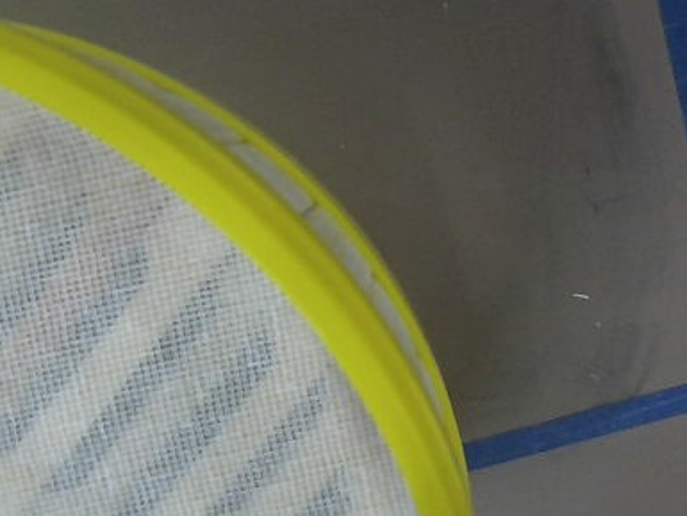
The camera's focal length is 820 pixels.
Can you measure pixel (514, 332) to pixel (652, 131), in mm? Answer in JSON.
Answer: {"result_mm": 74}
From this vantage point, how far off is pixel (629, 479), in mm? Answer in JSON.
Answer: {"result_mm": 263}
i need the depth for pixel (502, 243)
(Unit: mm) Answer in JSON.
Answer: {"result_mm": 252}
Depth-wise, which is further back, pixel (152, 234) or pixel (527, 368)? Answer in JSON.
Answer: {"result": "pixel (527, 368)"}
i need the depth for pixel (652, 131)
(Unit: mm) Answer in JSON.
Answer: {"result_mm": 242}
